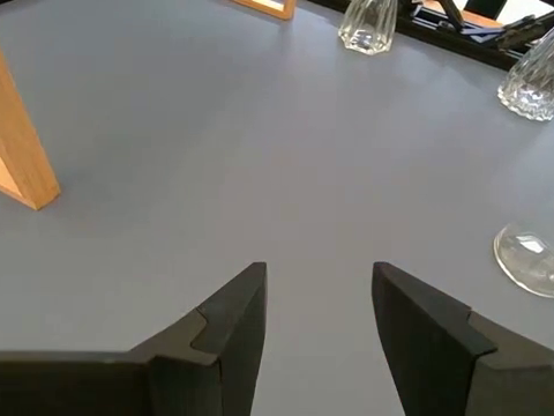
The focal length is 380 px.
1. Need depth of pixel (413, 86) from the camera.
0.413 meters
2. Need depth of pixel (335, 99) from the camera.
0.371 meters
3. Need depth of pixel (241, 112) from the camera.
0.334 meters
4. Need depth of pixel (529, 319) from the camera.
0.238 meters
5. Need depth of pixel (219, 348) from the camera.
0.060 meters
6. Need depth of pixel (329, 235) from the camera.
0.259 meters
